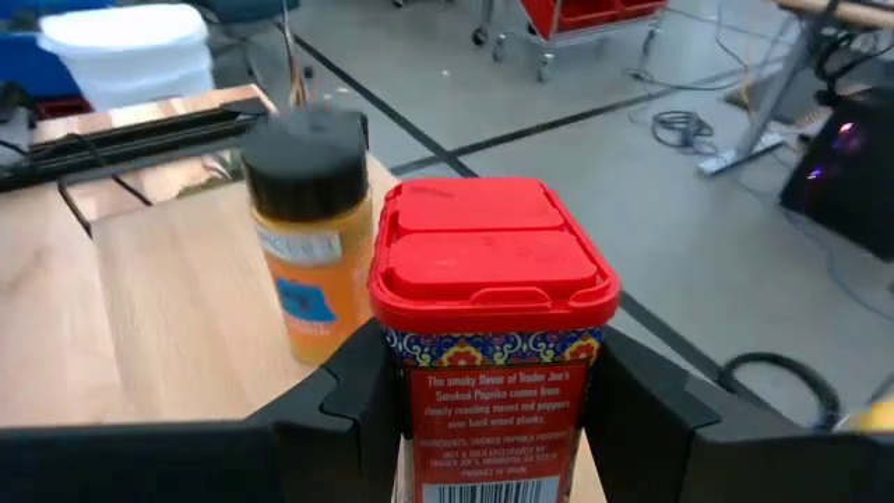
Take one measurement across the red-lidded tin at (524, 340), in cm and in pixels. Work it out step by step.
Physical span: about 3.8 cm
Endpoints: (387, 340), (599, 340)
Span in pixels = 599 - 387 = 212 px
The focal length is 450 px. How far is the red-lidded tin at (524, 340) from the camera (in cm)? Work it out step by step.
Depth = focal length * physical span / span in pixels = 450 * 3.8 / 212 = 8.1 cm
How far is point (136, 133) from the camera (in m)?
0.624
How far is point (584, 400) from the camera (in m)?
0.089
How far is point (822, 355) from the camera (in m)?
1.386
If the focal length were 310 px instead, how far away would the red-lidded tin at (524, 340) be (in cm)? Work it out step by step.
Depth = focal length * physical span / span in pixels = 310 * 3.8 / 212 = 5.6 cm
